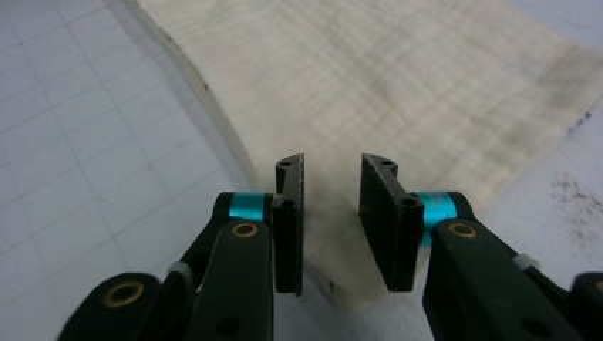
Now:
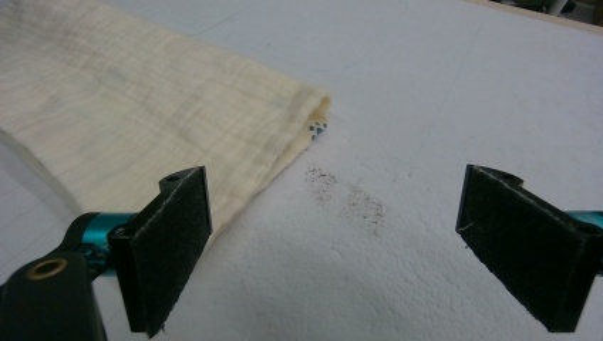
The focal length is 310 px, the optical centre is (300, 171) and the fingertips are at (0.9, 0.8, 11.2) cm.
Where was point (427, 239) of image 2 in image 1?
out of view
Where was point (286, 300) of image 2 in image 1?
out of view
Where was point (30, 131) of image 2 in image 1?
[199, 46]
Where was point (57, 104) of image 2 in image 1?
[226, 14]
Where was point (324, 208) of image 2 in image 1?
[586, 252]
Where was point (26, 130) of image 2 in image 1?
[195, 43]
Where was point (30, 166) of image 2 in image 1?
[193, 88]
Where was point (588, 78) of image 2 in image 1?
out of view
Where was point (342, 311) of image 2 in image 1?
out of view
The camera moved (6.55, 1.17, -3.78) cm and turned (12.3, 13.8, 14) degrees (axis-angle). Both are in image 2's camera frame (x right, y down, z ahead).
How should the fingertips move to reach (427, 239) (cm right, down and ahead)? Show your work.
In image 1: out of view, so can't triangulate
Estimated depth ≈ 15.0 cm
Right of the camera = (x − centre x) × depth / focal length = (427 − 300) × 15.0 / 310 = 6.1 cm
Down from the camera = (y − centre y) × depth / focal length = (239 − 171) × 15.0 / 310 = 3.3 cm
From the fingertips = (right, down, depth) − fingertips = (6.1, 3.3, 15.0) − (0.9, 0.8, 11.2) = (5.2, 2.5, 3.8) cm
Would closing now pinch that exact spot? no
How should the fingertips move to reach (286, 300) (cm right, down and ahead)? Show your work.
In image 1: out of view, so can't triangulate
Estimated depth ≈ 13.0 cm
Right of the camera = (x − centre x) × depth / focal length = (286 − 300) × 13.0 / 310 = -0.6 cm
Down from the camera = (y − centre y) × depth / focal length = (300 − 171) × 13.0 / 310 = 5.4 cm
From the fingertips = (right, down, depth) − fingertips = (-0.6, 5.4, 13.0) − (0.9, 0.8, 11.2) = (-1.5, 4.6, 1.8) cm
Would closing now pinch that exact spot? no
